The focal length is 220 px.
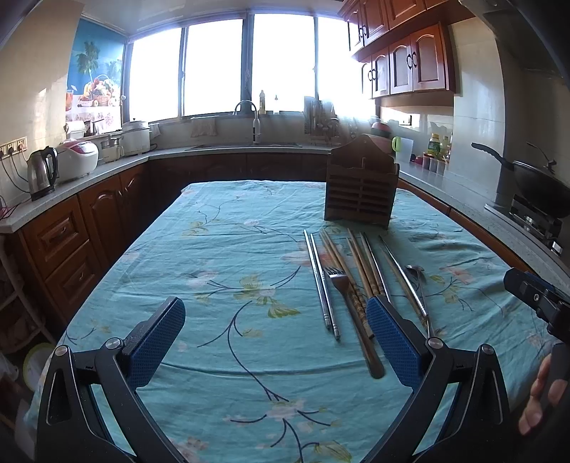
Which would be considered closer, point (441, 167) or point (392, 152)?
point (441, 167)

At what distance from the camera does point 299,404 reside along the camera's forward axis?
0.133 m

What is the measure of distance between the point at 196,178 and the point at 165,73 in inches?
54.46

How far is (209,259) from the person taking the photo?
12.36 inches

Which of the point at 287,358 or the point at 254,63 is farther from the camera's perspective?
the point at 254,63

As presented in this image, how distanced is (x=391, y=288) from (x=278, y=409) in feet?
0.683

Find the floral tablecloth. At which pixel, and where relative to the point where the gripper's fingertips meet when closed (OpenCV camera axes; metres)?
(214, 256), offset (-0.090, 0.000, 0.190)

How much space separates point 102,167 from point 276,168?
3.944 ft

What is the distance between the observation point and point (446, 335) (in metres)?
0.172

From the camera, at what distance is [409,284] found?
0.255 m

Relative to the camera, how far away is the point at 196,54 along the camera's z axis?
5.022ft

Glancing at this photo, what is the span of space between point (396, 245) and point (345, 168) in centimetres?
17.4

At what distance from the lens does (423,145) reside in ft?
4.058

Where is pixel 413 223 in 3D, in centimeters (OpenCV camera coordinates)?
(32.8, -2.5, 44.2)

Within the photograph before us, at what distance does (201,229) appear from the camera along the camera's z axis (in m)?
0.399

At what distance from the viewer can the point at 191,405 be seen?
0.125m

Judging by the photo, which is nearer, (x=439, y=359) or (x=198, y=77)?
(x=439, y=359)

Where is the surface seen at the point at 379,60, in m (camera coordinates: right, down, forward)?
(0.814, -1.339, 1.155)
